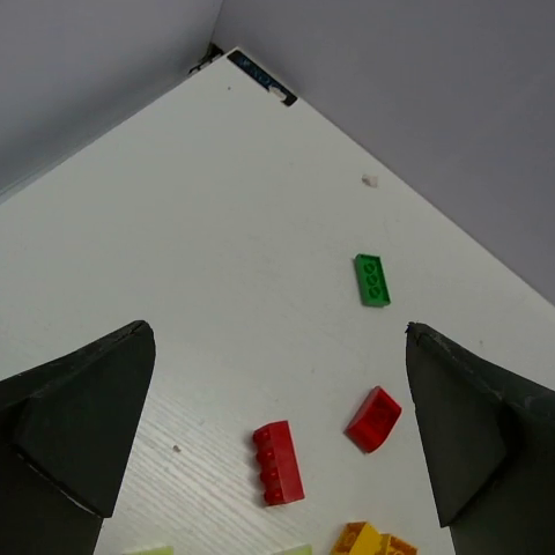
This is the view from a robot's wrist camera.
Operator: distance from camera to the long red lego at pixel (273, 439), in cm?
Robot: 37.6 centimeters.
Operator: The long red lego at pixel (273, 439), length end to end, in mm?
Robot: 62 millimeters.
